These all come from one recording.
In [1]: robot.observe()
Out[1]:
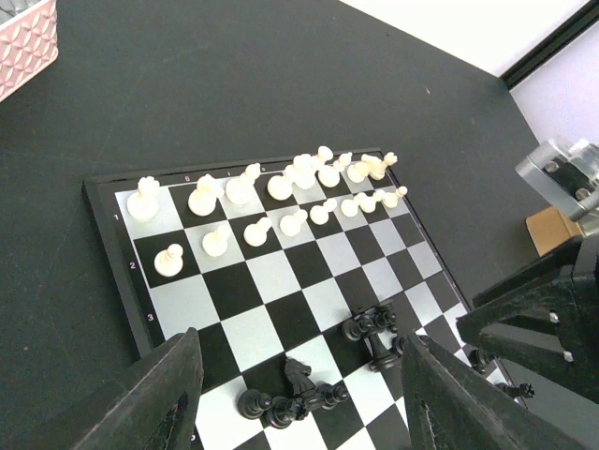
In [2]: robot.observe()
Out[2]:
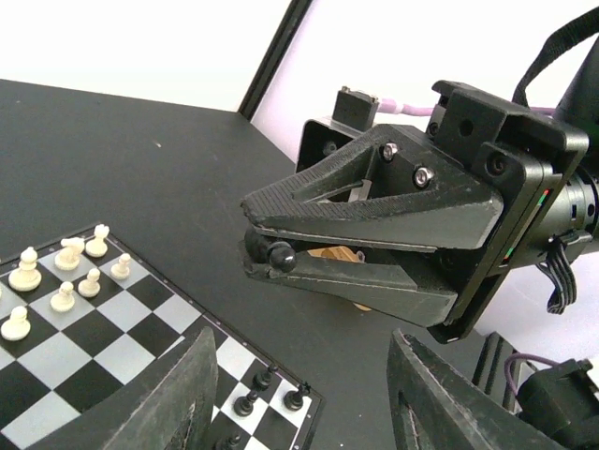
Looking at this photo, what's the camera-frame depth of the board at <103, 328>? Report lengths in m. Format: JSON {"estimate_m": 0.282}
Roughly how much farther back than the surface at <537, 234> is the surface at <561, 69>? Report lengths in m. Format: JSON {"estimate_m": 0.424}
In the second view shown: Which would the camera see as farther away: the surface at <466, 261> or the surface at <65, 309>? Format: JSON {"estimate": "surface at <65, 309>"}
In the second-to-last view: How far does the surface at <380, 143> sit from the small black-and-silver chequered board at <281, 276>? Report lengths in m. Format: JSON {"estimate_m": 0.237}
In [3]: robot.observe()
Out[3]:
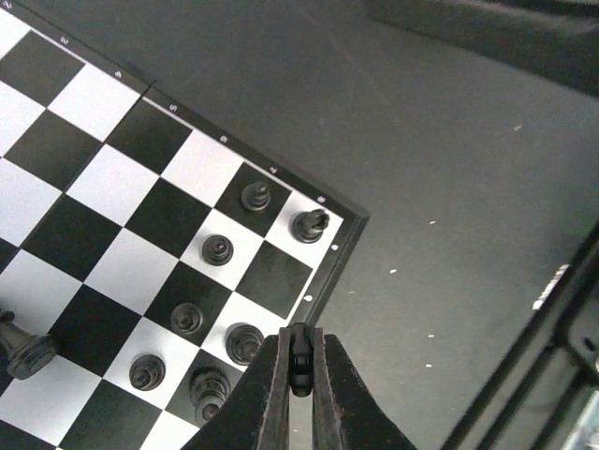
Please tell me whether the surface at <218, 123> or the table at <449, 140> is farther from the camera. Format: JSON {"estimate": "table at <449, 140>"}
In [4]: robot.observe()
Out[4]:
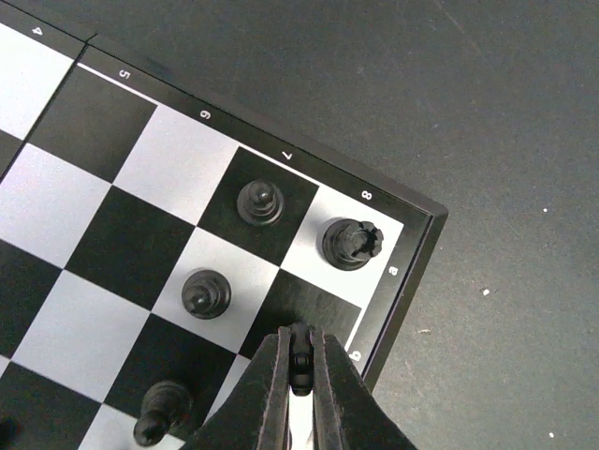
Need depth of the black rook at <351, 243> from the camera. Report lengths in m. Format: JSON {"estimate_m": 0.105}
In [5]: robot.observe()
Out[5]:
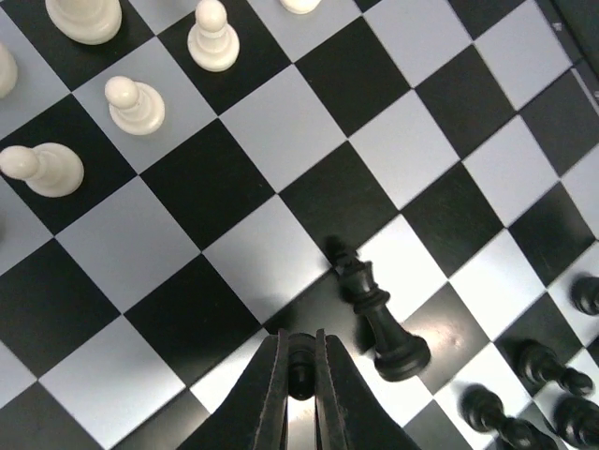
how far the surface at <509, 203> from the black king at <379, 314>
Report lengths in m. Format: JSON {"estimate_m": 0.071}
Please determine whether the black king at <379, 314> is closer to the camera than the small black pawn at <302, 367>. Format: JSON {"estimate": false}
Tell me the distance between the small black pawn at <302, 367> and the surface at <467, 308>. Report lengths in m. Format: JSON {"estimate_m": 0.075}
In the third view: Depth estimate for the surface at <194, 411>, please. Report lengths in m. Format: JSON {"estimate_m": 0.173}
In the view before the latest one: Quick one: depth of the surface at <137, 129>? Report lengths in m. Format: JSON {"estimate_m": 0.125}
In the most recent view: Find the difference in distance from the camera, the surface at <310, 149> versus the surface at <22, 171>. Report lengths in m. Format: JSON {"estimate_m": 0.035}
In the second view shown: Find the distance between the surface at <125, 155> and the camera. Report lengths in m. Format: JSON {"estimate_m": 0.496}
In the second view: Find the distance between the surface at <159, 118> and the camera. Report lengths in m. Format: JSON {"estimate_m": 0.637}
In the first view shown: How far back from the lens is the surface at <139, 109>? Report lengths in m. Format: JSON {"estimate_m": 0.278}
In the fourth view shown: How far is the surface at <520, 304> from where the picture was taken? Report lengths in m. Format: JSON {"estimate_m": 0.147}
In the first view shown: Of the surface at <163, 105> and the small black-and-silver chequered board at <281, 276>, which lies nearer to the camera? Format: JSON {"estimate": "small black-and-silver chequered board at <281, 276>"}
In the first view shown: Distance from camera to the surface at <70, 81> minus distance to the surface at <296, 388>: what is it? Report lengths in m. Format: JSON {"estimate_m": 0.045}
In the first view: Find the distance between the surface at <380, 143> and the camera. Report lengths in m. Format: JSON {"estimate_m": 0.421}
